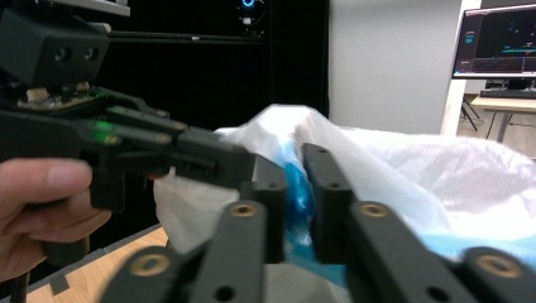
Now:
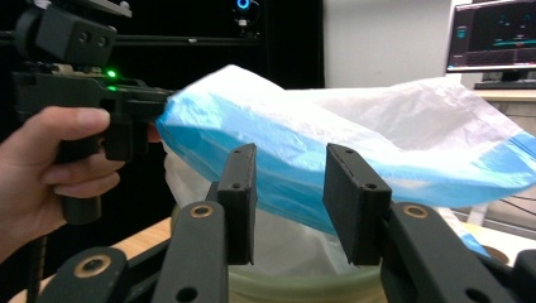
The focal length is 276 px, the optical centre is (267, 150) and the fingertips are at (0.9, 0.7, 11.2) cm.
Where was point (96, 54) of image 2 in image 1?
[81, 71]
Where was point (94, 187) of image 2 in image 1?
[79, 230]
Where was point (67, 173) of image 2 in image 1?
[43, 221]
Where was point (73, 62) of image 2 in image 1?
[48, 85]
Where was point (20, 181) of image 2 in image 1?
out of view
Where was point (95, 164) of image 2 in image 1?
[77, 208]
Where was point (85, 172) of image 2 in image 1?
[65, 217]
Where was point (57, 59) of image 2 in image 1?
[24, 84]
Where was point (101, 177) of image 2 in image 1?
[87, 219]
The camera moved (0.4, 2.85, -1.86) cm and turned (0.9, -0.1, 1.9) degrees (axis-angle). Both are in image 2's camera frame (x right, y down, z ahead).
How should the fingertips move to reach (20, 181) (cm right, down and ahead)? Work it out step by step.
In image 1: out of view, so can't triangulate
Depth by eye ≈ 17.6 cm
Right of the camera ≈ -15.9 cm
Down from the camera ≈ 2.0 cm
Offset = (right, down, depth) - fingertips = (-15.9, 2.0, 17.6) - (0.9, 0.7, 11.2) = (-16.8, 1.3, 6.4) cm
Between the fingers? no
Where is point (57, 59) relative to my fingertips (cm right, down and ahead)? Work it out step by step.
In image 1: (24, 84)
Lens distortion: small
Without the rotation = (24, 84) rotated by (-0.9, 0.1, -1.9) degrees = (24, 97)
Disparity in y = 97 - 59 = 38 px
Pixels from centre = 97 - 150 = -53 px
Depth = (focal length × move down - pixels from centre × move ahead) / disparity = (276 × 2.85 - (-53) × (-1.86)) / 38 = (786.6 - 98.58) / 38 = 688.02 / 38 = 18.1 cm
Right of the camera = (x - centre x) × depth / focal length = (57 - 267) × 18.1 / 276 = -13.8 cm
Down from the camera = (y - centre y) × depth / focal length = (59 - 150) × 18.1 / 276 = -6.0 cm
Offset = (right, down, depth) - fingertips = (-13.8, -6.0, 18.1) - (0.9, 0.7, 11.2) = (-14.7, -6.7, 6.9) cm
Between the fingers? no
